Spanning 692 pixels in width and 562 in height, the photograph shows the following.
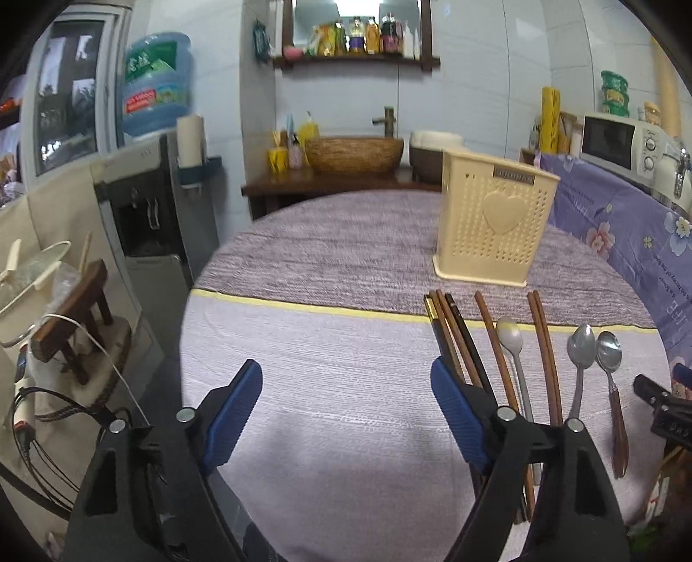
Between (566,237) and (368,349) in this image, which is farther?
(566,237)

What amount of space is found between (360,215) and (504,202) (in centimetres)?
30.8

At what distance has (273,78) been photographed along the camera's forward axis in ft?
3.064

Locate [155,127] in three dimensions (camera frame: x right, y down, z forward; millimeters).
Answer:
(-638, -542, 582)

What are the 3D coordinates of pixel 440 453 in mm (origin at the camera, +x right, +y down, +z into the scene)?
(62, 108, 143)

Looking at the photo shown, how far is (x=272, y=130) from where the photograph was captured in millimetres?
1061

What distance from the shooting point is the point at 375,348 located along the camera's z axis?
228 millimetres

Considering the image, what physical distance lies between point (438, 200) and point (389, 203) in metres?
0.143

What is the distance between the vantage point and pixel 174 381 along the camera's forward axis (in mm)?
936

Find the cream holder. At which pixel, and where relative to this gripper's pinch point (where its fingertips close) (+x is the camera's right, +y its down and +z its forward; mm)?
(493, 225), offset (168, -110, 135)

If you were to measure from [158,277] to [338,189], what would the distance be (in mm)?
731

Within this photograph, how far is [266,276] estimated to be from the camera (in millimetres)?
326

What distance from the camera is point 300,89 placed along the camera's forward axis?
995mm

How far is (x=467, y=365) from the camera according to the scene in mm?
204

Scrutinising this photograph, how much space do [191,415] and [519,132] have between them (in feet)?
5.296

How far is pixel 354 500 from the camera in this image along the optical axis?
121 mm

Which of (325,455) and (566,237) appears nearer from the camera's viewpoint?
(325,455)

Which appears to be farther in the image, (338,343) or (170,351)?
(170,351)
